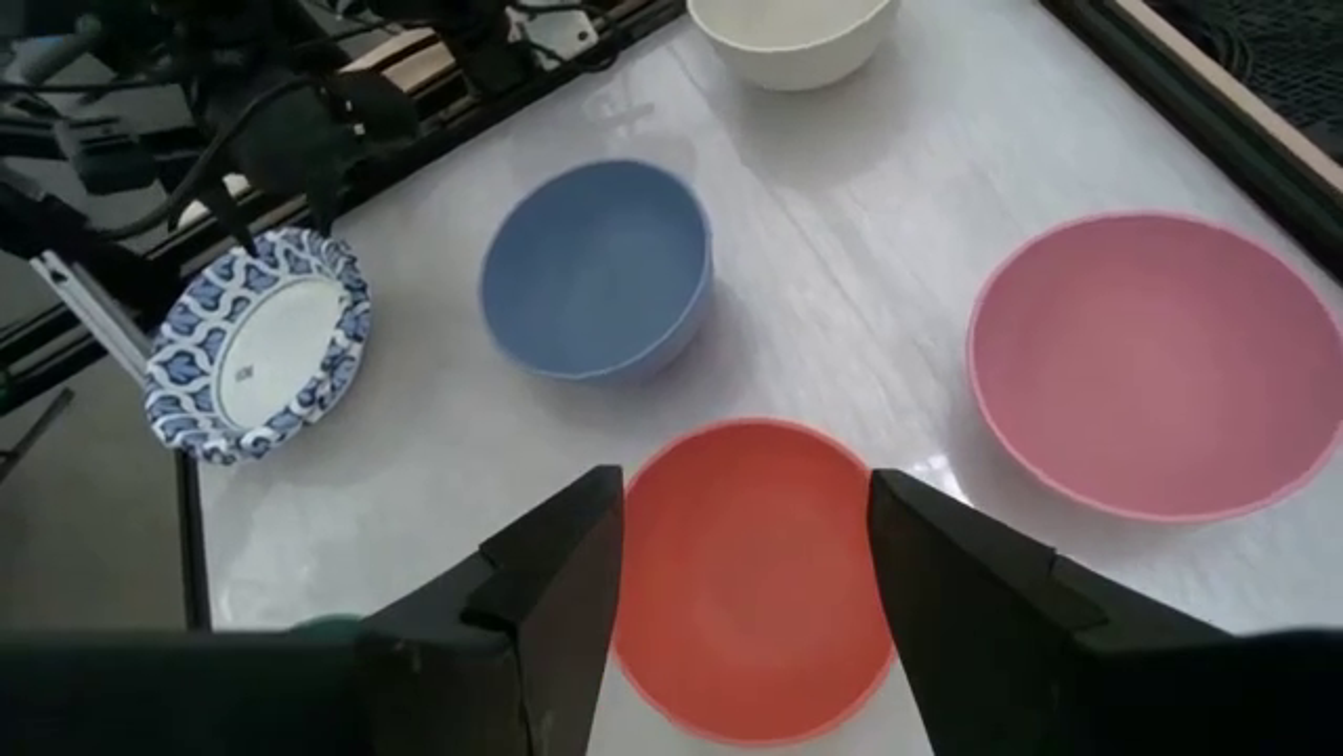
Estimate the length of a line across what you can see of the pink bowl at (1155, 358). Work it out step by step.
Actual size ≈ 14.7 cm
Opposite edges: (1155, 213), (1155, 519)
Size in pixels = 519 - 213 = 306 px
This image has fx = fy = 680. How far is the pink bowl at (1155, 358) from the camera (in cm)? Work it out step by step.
Depth = focal length · actual size / size in pixels = 680 · 14.7 / 306 = 32.7 cm
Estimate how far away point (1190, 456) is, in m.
0.324
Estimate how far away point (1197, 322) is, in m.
0.332
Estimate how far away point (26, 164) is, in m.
0.489
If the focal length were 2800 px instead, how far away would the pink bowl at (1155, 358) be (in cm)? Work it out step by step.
Depth = focal length · actual size / size in pixels = 2800 · 14.7 / 306 = 134.5 cm
